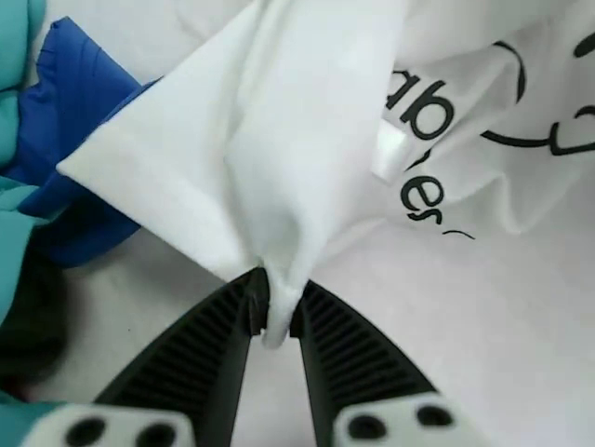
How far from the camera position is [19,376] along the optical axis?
203mm

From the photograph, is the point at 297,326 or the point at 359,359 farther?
the point at 297,326

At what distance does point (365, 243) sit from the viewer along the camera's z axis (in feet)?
0.53

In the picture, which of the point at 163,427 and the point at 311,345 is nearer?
the point at 163,427

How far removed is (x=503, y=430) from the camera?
0.519 feet

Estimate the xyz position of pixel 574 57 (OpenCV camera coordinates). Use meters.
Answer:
(0.093, -0.056, 0.142)

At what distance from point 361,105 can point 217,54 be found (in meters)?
0.06

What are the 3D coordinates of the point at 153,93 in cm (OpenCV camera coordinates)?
(-4.9, -4.4, 14.3)

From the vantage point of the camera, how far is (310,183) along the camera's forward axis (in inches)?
5.14

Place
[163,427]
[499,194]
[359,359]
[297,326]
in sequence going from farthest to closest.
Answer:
[499,194] > [297,326] > [359,359] > [163,427]

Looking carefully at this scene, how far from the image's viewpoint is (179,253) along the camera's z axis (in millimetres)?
181

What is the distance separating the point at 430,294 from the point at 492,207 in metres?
0.04

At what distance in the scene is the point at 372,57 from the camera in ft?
0.45

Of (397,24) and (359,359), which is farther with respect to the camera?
(397,24)

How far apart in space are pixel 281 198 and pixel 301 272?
0.94 inches

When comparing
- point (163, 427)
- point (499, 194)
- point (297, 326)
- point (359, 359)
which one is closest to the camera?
point (163, 427)

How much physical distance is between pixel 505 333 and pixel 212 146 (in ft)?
0.41

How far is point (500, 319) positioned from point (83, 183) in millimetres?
153

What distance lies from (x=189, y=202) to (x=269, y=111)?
0.134 feet

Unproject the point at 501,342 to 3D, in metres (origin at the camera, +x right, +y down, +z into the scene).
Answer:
(0.075, 0.044, 0.155)

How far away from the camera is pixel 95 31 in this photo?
0.18 m

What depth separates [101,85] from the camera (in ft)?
0.52

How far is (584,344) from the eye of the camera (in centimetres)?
14.9
